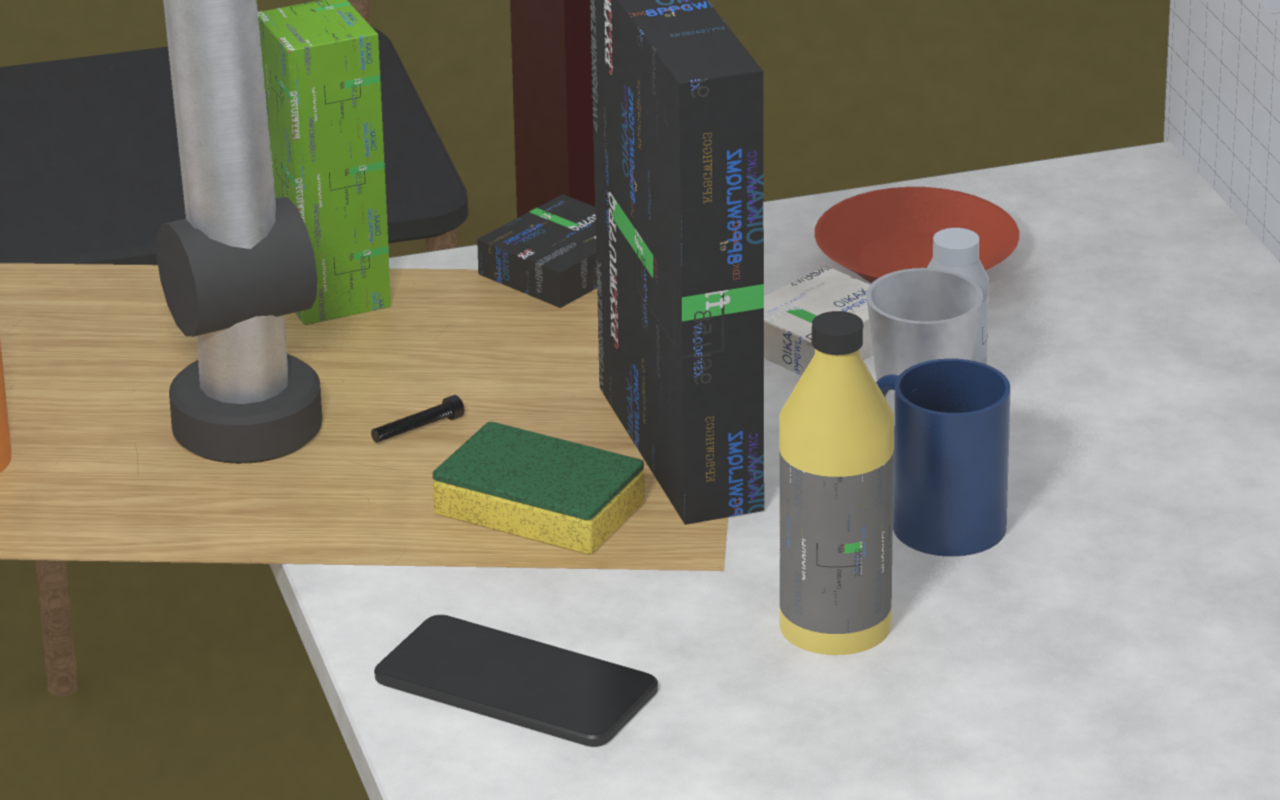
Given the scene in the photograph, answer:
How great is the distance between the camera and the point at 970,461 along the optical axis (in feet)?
9.038

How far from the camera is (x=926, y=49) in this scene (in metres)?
5.413

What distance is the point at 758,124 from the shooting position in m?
2.700

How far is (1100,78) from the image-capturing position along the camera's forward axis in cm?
533.6

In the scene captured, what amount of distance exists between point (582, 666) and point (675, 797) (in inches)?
5.38

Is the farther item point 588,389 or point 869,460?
point 588,389

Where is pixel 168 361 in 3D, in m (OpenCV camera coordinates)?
(-0.316, -0.026, 3.017)

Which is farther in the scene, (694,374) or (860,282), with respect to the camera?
(860,282)

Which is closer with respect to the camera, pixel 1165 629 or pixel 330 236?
pixel 1165 629

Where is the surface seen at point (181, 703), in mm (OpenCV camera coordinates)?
(-428, 283, 4201)

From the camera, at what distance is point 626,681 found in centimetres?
265.6

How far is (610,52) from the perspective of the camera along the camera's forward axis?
280.9cm

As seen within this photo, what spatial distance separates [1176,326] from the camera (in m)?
3.039

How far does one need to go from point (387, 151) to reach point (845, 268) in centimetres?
112.2

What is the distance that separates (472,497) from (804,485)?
0.267 m

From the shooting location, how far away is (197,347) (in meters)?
2.898

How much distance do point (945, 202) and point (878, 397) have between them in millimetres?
551
